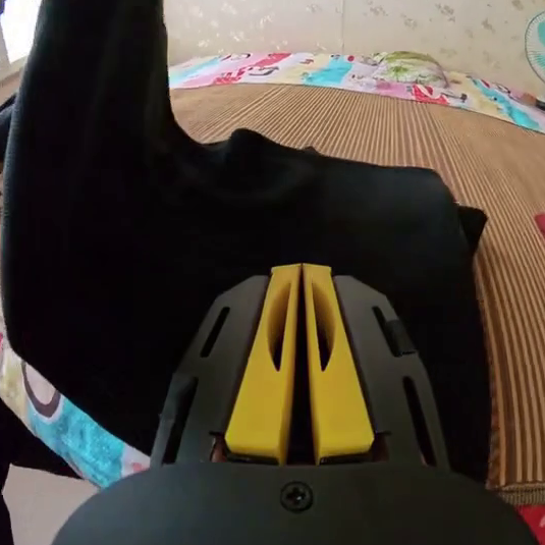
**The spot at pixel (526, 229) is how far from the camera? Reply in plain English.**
The estimated depth of the spot at pixel (526, 229) from the camera is 247 mm.

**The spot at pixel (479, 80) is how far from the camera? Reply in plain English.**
The estimated depth of the spot at pixel (479, 80) from the camera is 879 mm.

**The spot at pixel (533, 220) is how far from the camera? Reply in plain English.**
The estimated depth of the spot at pixel (533, 220) from the camera is 258 mm.

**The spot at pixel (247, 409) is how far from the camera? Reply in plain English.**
The estimated depth of the spot at pixel (247, 409) from the camera is 66 mm.

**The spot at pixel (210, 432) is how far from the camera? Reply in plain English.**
The estimated depth of the spot at pixel (210, 432) from the camera is 62 mm.

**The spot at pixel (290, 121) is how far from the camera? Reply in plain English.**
The estimated depth of the spot at pixel (290, 121) from the camera is 472 mm.

